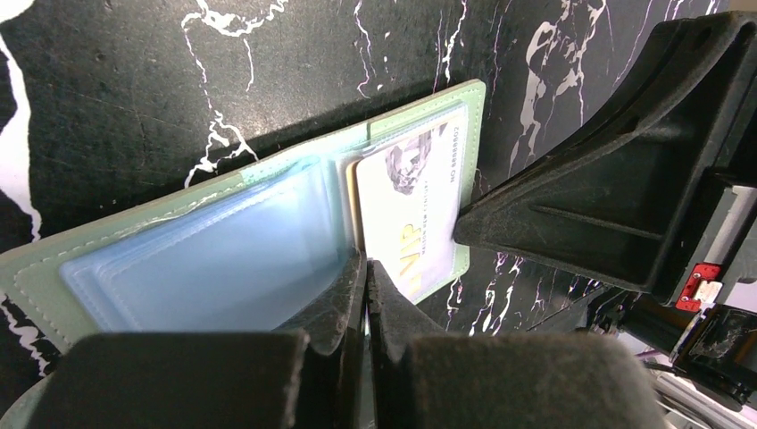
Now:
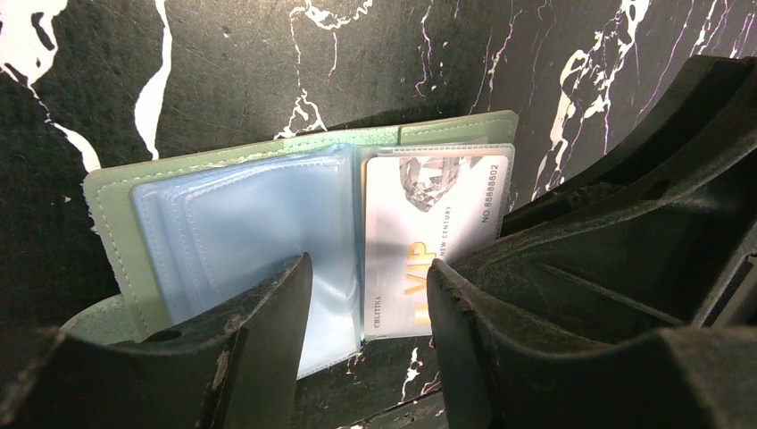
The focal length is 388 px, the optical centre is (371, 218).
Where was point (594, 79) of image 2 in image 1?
[564, 53]
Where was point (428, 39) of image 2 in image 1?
[366, 32]
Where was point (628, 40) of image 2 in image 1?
[599, 4]
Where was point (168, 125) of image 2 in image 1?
[44, 179]
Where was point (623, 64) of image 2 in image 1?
[595, 32]
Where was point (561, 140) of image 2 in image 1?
[532, 123]
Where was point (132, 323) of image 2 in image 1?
hidden
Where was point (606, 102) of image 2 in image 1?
[579, 75]
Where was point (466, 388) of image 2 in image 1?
on the gripper
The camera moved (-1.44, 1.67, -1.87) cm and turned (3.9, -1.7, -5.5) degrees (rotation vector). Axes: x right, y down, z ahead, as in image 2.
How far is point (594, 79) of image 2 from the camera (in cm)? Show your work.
Match in image 1: (564, 53)
Lens distortion: small
Without the rotation = (564, 53) rotated by (-3.9, 1.7, 5.5) degrees = (587, 100)
Parallax in y = 100 - 79 = 21 px
Pixels from centre = 100 - 218 = -118 px
Depth = (focal length * move down - pixels from centre * move ahead) / parallax = (388 * 1.67 - (-118) * (-1.87)) / 21 = (647.96 - 220.66) / 21 = 427.3 / 21 = 20.3 cm
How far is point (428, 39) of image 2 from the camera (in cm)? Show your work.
Match in image 1: (366, 32)
Lens distortion: small
Without the rotation = (366, 32) rotated by (-3.9, 1.7, 5.5) degrees = (394, 64)
Parallax in x = 394 - 428 = -34 px
Pixels from centre = 394 - 371 = 23 px
Depth = (focal length * move right - pixels from centre * move ahead) / parallax = (388 * (-1.44) - 23 * (-1.87)) / (-34) = (-558.72 - (-43.01)) / (-34) = -515.71 / (-34) = 15.2 cm
